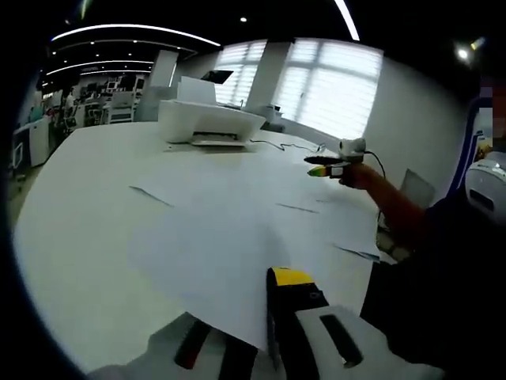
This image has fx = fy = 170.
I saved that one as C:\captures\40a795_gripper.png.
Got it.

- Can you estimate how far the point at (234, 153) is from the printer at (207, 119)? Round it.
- 17 cm
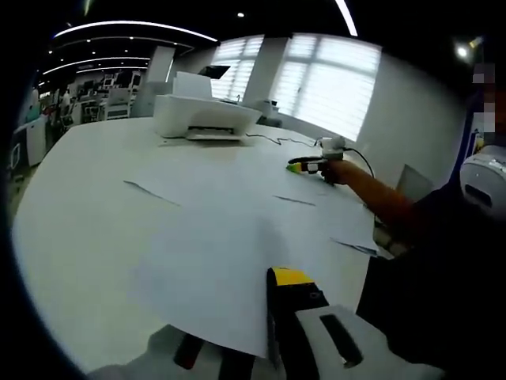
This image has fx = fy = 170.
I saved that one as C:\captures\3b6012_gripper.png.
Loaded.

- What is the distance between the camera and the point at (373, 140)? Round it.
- 193 cm
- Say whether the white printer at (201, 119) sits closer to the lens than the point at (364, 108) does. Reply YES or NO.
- YES
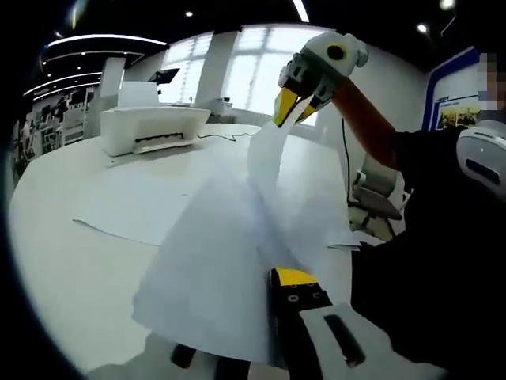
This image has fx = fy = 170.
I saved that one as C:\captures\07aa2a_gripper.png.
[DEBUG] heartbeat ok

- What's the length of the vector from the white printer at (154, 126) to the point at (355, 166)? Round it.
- 242 cm
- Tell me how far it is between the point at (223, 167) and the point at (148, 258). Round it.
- 34 cm
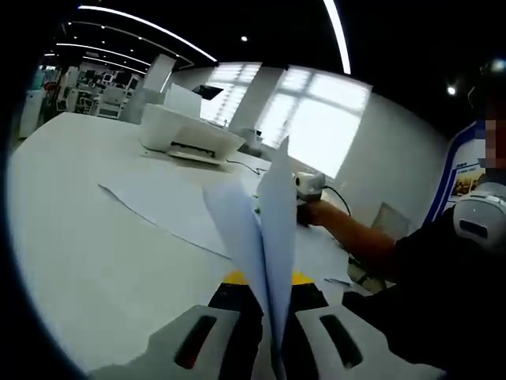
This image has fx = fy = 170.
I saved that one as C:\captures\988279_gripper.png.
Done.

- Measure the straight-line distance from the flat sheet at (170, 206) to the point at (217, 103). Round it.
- 399 cm
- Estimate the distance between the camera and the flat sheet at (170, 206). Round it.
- 26 cm
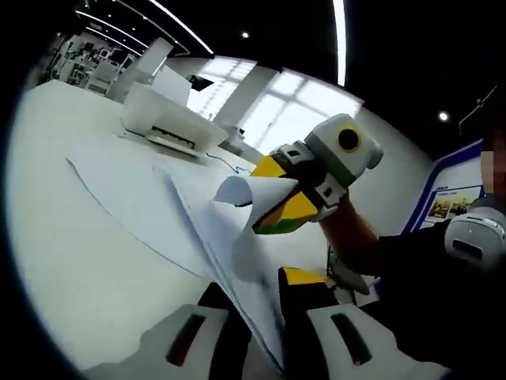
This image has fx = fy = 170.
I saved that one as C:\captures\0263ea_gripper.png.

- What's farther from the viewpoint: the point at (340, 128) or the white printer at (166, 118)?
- the white printer at (166, 118)
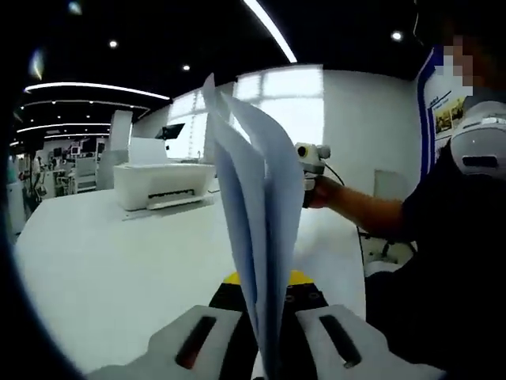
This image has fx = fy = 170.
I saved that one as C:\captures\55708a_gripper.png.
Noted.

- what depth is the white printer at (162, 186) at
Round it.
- 54 cm
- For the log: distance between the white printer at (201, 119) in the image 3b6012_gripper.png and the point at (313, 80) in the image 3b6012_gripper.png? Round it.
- 249 cm
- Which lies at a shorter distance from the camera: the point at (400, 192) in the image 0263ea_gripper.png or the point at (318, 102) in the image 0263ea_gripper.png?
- the point at (400, 192) in the image 0263ea_gripper.png
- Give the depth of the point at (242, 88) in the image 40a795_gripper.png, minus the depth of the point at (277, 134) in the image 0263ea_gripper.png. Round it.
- 45 cm
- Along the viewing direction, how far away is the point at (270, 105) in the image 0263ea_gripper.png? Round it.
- 278 cm
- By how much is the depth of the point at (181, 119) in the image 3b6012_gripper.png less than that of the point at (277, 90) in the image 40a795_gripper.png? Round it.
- 223 cm
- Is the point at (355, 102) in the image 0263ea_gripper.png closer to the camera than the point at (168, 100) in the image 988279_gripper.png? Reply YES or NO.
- NO
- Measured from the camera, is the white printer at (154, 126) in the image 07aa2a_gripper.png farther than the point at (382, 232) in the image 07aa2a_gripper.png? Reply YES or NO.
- NO
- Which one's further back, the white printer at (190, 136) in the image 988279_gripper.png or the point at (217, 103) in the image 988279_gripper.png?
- the point at (217, 103) in the image 988279_gripper.png
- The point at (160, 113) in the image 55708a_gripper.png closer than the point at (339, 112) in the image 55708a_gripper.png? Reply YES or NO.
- NO
